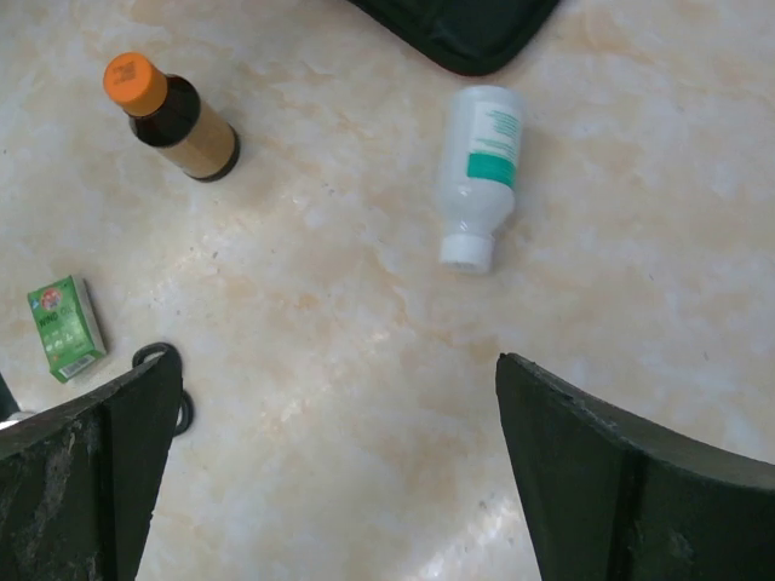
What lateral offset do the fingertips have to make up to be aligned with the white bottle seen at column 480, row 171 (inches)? 2.9 in to the right, approximately.
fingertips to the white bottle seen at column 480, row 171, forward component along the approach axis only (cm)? 15.1 cm in the pointing direction.
